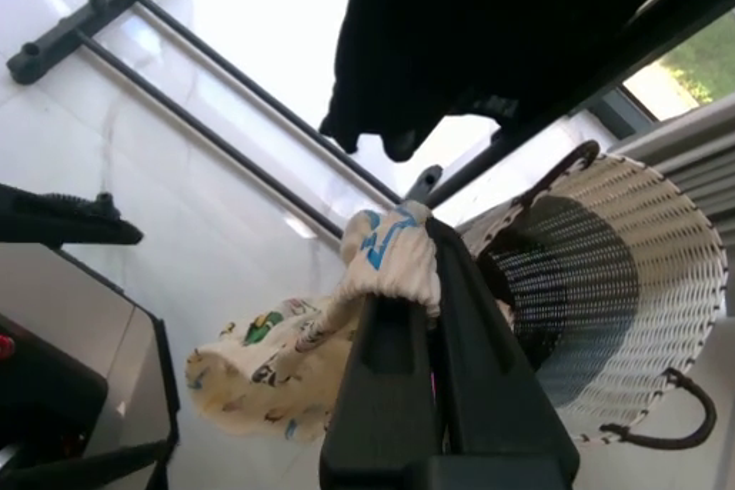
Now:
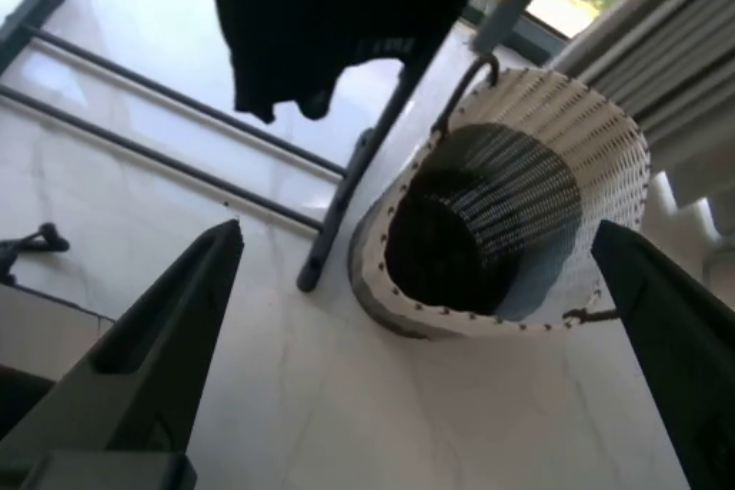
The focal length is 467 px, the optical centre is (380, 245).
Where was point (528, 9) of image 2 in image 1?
[625, 83]
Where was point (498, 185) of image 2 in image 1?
[553, 256]
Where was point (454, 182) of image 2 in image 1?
[510, 241]
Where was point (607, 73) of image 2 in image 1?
[688, 169]
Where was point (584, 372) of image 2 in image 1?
[591, 464]
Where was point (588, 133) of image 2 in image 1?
[664, 233]
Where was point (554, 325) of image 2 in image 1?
[591, 437]
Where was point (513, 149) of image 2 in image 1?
[580, 226]
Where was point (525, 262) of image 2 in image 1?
[563, 342]
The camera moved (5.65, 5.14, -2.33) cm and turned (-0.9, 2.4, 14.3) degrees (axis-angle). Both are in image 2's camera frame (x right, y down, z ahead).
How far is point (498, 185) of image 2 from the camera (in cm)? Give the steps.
In image 1: (553, 256)
Lens distortion: small
With the camera's turn undone = (553, 256) rotated by (0.9, -2.4, -14.3) degrees = (528, 209)
Disparity in x = 528 - 498 = 30 px
Pixels from centre = 528 - 380 = 148 px
Depth = (focal length · move right - pixels from centre · move ahead) / disparity = (467 · 5.65 - 148 · (-2.33)) / 30 = (2638.55 - (-344.84)) / 30 = 2983.39 / 30 = 99.4 cm
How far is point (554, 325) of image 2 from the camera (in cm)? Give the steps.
In image 1: (591, 437)
Lens distortion: small
With the camera's turn undone = (591, 437) rotated by (0.9, -2.4, -14.3) degrees = (606, 371)
Disparity in x = 606 - 554 = 52 px
Pixels from centre = 606 - 380 = 226 px
Depth = (focal length · move right - pixels from centre · move ahead) / disparity = (467 · 5.65 - 226 · (-2.33)) / 52 = (2638.55 - (-526.58)) / 52 = 3165.13 / 52 = 60.9 cm
